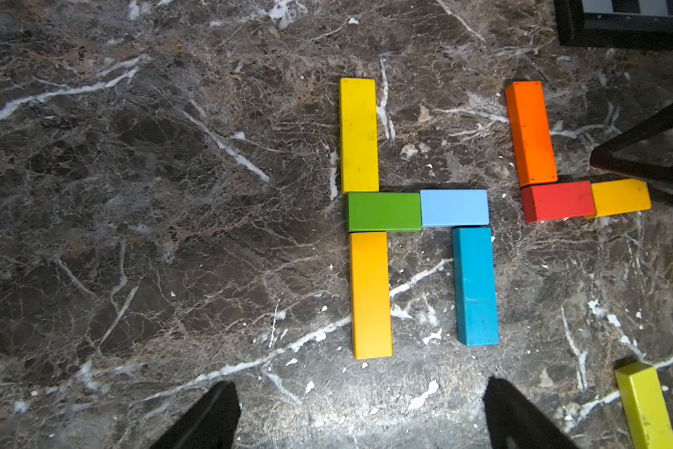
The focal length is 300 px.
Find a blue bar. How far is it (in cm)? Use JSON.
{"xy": [472, 239], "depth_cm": 25.1}
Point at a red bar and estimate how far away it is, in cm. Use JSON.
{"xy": [558, 200], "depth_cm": 26.7}
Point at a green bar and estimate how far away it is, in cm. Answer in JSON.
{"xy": [377, 211], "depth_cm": 24.1}
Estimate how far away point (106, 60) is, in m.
0.237
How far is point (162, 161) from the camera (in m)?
0.235
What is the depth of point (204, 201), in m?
0.236
